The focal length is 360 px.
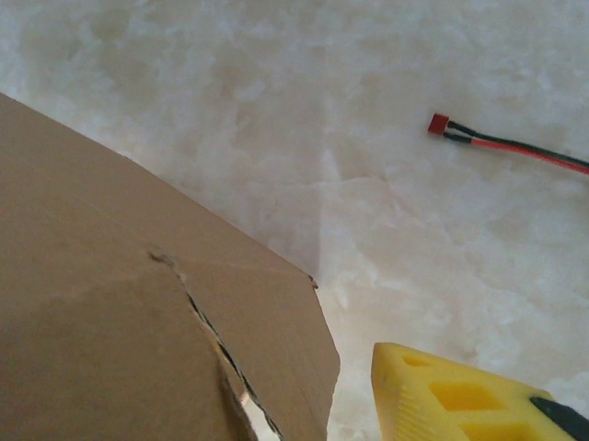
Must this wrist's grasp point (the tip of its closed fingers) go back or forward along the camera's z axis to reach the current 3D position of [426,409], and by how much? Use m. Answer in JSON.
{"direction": "back", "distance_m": 0.033}

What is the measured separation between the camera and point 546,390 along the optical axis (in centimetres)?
21.8

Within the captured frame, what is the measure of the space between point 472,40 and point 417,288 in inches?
7.54

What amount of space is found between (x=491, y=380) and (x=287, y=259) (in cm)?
19.3

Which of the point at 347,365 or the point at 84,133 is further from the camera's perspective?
the point at 84,133

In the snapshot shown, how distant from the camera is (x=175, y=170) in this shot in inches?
11.20

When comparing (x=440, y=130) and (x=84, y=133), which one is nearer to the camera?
(x=440, y=130)

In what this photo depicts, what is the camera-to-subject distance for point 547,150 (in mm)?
236

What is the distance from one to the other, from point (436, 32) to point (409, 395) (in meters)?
0.290

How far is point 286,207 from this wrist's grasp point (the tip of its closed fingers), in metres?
0.179

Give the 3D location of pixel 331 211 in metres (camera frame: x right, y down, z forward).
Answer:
(0.026, -0.009, 0.260)

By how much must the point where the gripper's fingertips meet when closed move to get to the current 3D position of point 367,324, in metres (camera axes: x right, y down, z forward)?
(0.048, 0.032, 0.148)

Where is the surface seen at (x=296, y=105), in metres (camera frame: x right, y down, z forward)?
(0.002, -0.093, 0.281)

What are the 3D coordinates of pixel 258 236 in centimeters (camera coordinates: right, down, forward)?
(-2.7, 0.9, 26.4)

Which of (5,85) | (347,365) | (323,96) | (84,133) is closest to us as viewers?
(347,365)

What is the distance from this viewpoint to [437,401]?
66mm

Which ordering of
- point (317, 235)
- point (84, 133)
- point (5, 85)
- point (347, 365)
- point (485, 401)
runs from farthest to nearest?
1. point (5, 85)
2. point (84, 133)
3. point (317, 235)
4. point (347, 365)
5. point (485, 401)

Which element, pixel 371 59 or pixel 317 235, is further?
pixel 371 59

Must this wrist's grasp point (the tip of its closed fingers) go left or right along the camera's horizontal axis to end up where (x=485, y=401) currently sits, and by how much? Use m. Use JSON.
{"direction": "right", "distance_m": 0.035}

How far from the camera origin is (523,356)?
22.3 centimetres

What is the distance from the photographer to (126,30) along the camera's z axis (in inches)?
12.60

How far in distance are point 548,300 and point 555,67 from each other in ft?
0.545

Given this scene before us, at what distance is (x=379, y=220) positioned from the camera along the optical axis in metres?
0.254

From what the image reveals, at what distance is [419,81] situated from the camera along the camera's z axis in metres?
0.270

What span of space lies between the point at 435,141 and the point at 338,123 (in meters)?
0.072

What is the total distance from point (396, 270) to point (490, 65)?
168 mm

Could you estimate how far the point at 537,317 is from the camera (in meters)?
0.227
